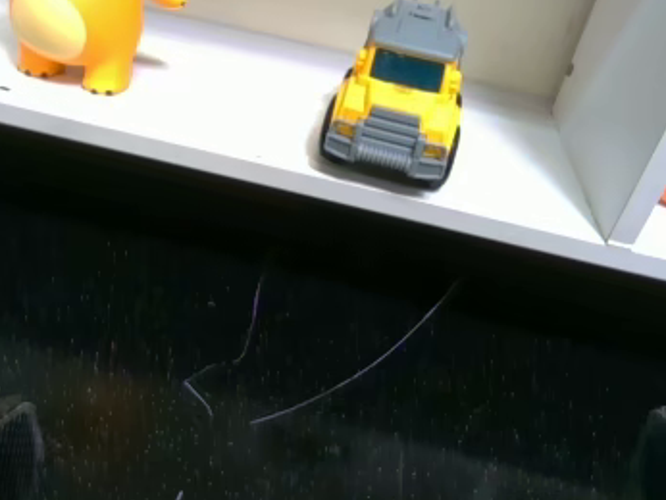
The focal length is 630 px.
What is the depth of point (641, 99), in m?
0.288
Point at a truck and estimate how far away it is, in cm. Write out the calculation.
Position in the image: (409, 91)
Edges: (348, 71), (460, 104)
Size in pixels = √((460 - 348)² + (104 - 71)²) = 117 px
Physical size ≈ 5.3 cm
Distance from the camera = focal length · physical size / size in pixels = 630 · 5.3 / 117 = 28.5 cm
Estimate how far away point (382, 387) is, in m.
0.321
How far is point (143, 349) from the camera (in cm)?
31.6
